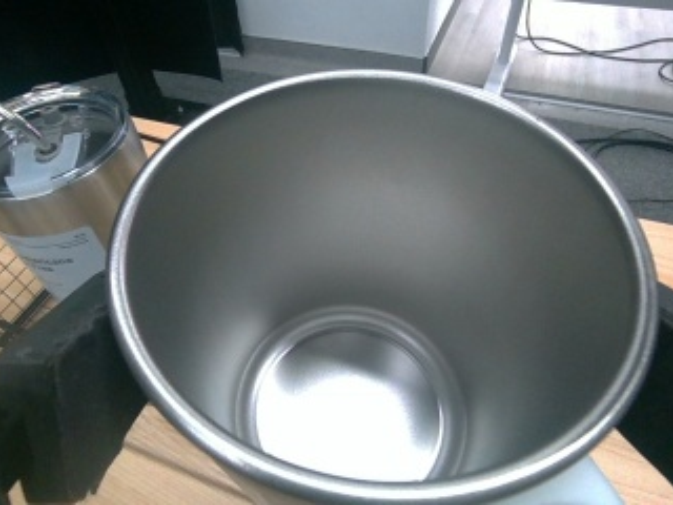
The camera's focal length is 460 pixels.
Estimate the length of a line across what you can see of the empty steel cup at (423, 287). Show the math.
True size ≈ 7.9 cm
Edges: (110, 287), (655, 287)
Size in pixels = 655 − 110 = 545 px
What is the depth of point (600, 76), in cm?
165.2
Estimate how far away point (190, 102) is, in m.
1.668
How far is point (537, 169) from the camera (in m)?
0.086
